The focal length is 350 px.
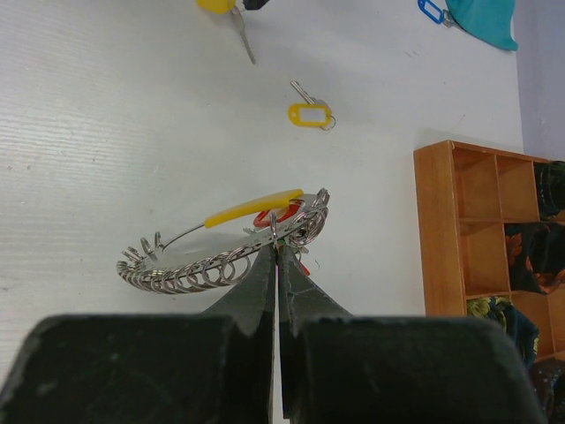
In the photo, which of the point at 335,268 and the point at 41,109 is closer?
the point at 41,109

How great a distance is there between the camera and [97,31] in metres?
0.263

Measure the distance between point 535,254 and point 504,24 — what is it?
1.228 feet

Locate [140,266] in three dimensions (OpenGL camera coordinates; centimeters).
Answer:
(-10.4, -3.9, -25.3)

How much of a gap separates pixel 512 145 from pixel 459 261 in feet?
0.920

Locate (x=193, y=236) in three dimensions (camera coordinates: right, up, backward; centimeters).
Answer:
(-7.2, -1.9, -28.0)

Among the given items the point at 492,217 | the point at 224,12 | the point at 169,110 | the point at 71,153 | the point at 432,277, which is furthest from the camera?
the point at 492,217

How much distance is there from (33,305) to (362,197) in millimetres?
298

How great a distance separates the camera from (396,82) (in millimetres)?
415

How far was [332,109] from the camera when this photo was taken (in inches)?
14.27

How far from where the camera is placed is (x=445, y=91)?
18.03 inches

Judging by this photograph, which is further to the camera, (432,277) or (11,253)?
(432,277)

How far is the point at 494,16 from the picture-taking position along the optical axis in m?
0.524

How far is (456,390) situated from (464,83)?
1.800ft

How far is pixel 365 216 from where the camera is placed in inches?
14.47

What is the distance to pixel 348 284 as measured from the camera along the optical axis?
0.346 meters

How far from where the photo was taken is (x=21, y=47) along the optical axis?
0.239m

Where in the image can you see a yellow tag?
[252, 206]
